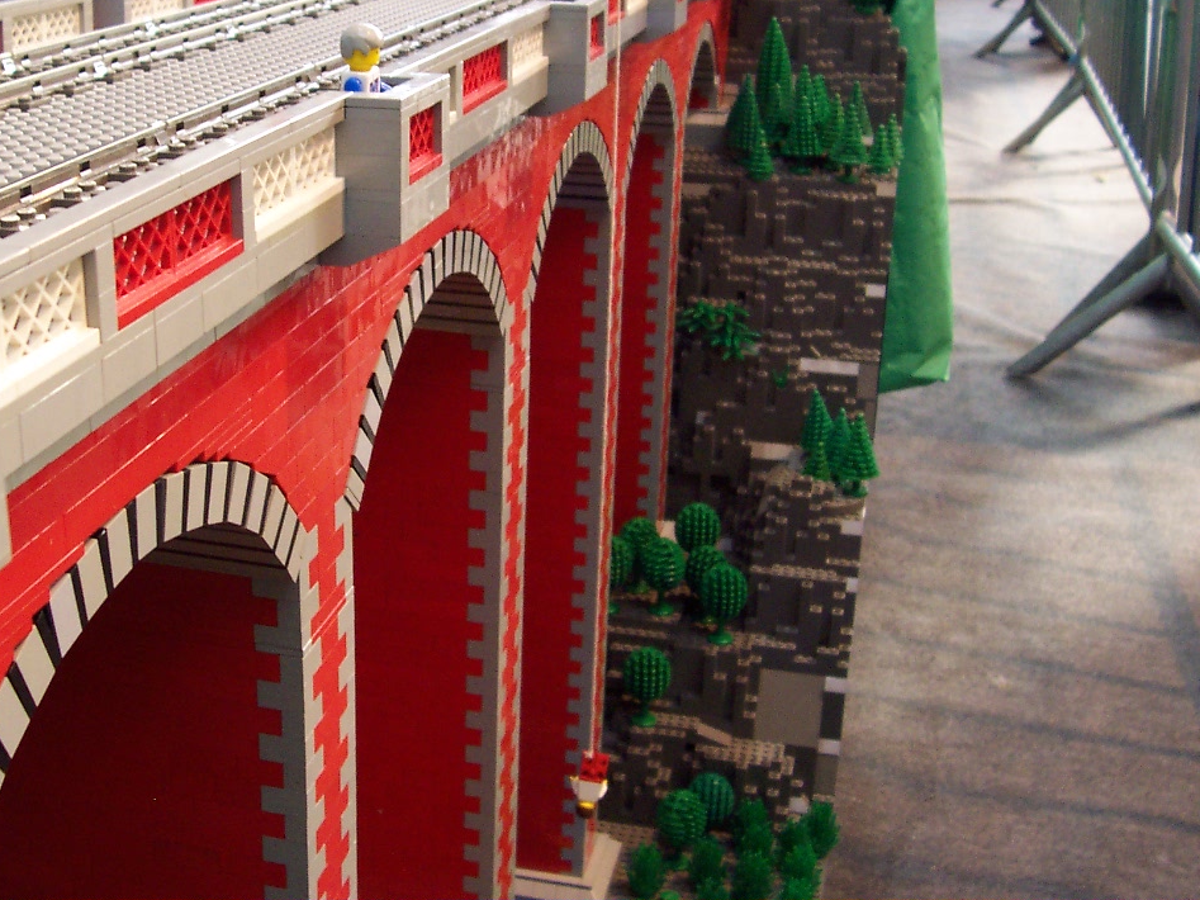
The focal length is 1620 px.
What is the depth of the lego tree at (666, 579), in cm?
116.3
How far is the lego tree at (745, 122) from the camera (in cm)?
135.0
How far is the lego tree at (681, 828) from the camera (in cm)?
106.0
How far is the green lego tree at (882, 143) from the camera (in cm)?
129.0
